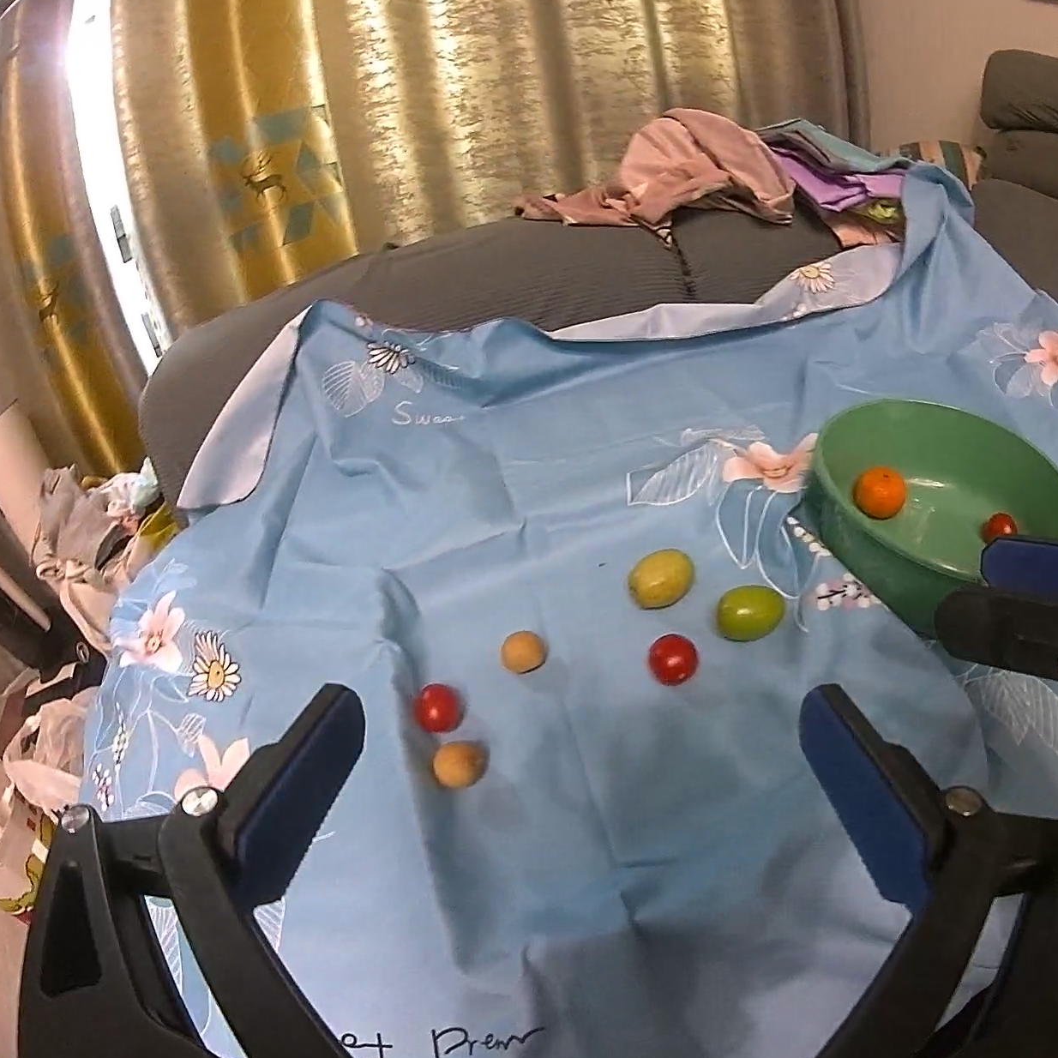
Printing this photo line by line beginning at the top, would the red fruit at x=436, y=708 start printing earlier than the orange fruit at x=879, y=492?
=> No
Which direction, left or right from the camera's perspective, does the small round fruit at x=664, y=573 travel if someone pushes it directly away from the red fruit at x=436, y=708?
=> Right
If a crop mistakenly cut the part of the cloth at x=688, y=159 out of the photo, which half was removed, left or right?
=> Right
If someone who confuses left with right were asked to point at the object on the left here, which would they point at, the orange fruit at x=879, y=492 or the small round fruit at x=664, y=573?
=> The orange fruit
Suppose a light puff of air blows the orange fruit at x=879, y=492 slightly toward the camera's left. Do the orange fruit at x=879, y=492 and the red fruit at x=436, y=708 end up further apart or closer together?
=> Closer together
